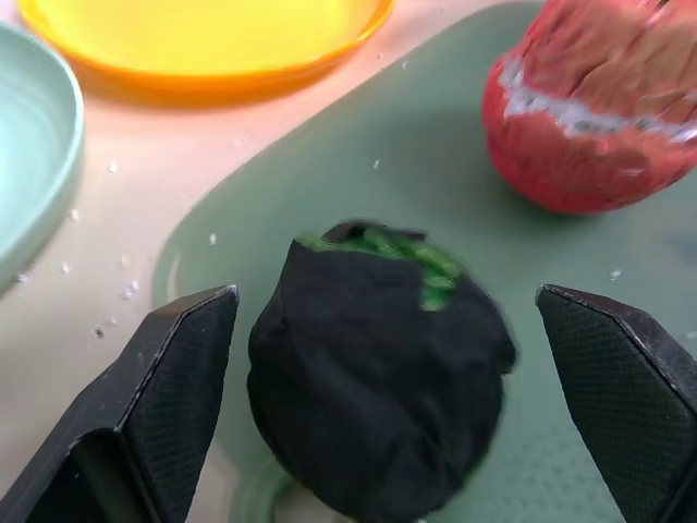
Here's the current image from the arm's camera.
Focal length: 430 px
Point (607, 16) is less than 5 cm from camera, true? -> no
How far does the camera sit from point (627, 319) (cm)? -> It's 7.3 cm away.
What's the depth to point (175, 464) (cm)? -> That's 6.8 cm.
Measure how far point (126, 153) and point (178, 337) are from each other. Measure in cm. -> It comes to 14.2 cm.
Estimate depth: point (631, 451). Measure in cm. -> Point (631, 451) sits about 6.9 cm away.
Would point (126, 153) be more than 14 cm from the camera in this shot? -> yes
